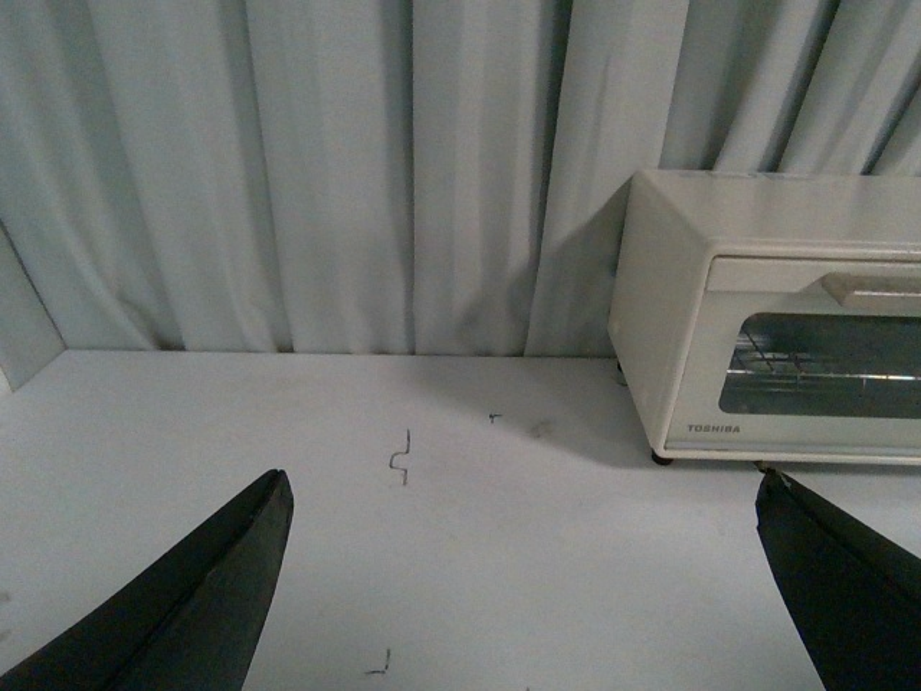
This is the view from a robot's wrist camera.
[request] How far forward until the jaws are level with the scratched beige handle located at 855,291?
a) 0.167 meters
b) 0.114 meters
c) 0.078 meters
d) 0.244 meters
[reply] d) 0.244 meters
[request] Is the tool tip left of the scratched beige handle located at 855,291?
a) No
b) Yes
[reply] b) Yes
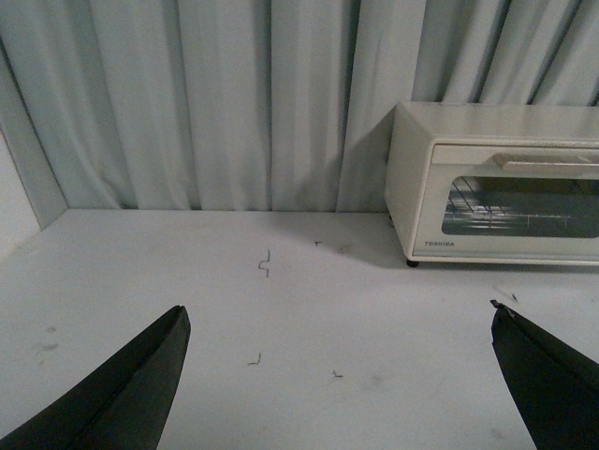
[request] How far forward until the jaws are level with the scratched beige handle located at 549,164?
a) 0.152 meters
b) 0.325 meters
c) 0.071 meters
[reply] b) 0.325 meters
[request] Is the tool tip left of the scratched beige handle located at 549,164?
a) No
b) Yes
[reply] b) Yes
